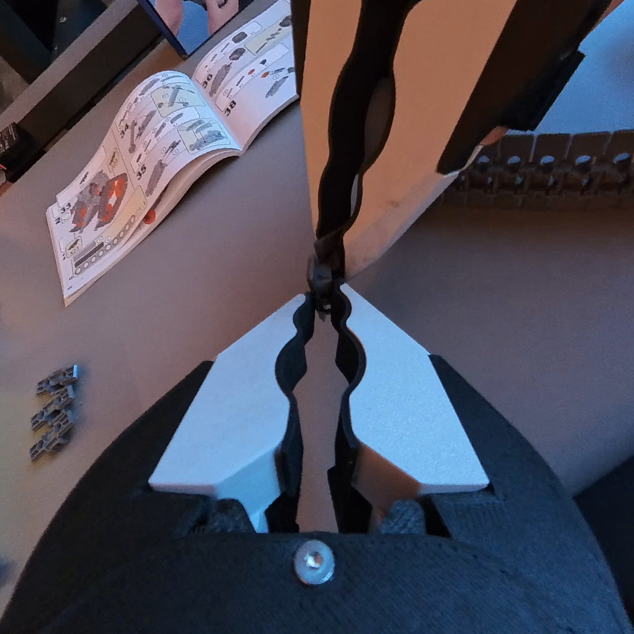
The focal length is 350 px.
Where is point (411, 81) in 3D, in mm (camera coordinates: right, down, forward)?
(26, -64, 95)

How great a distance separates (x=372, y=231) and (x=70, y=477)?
23.8cm

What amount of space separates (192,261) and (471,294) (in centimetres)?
17.9

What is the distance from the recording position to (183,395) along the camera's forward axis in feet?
0.28

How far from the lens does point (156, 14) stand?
0.30m

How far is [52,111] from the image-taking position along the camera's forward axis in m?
0.42

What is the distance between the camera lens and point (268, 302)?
205 mm

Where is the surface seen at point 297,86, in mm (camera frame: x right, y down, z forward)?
(-7, -82, 124)

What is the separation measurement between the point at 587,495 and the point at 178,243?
0.860 feet

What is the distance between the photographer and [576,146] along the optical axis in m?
0.14

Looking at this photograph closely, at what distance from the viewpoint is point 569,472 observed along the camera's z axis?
0.408 feet

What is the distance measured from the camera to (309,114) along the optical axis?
0.12 meters

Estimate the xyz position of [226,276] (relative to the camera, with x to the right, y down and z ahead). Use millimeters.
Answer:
(-58, -26, 224)

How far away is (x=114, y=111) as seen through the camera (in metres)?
0.36

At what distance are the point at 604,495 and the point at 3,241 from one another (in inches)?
19.49

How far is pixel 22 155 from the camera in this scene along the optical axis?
413mm

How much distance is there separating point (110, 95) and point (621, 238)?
1.513 ft

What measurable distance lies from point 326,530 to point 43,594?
0.12m
